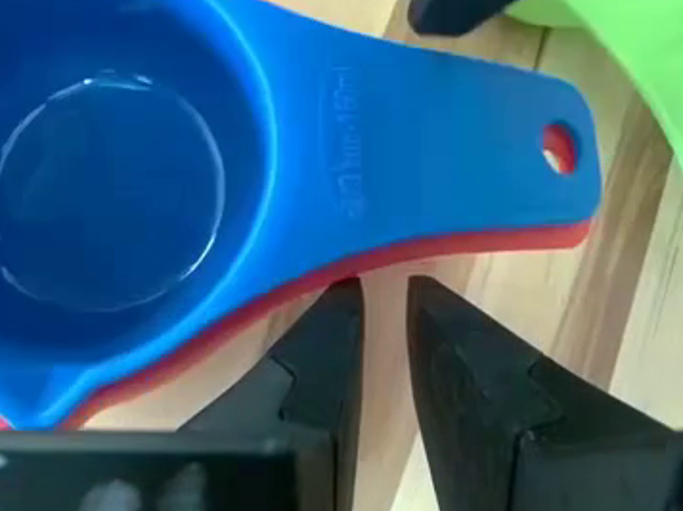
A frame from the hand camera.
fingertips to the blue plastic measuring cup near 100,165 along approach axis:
3.1 cm
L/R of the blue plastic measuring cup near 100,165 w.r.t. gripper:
left
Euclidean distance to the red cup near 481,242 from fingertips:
2.0 cm
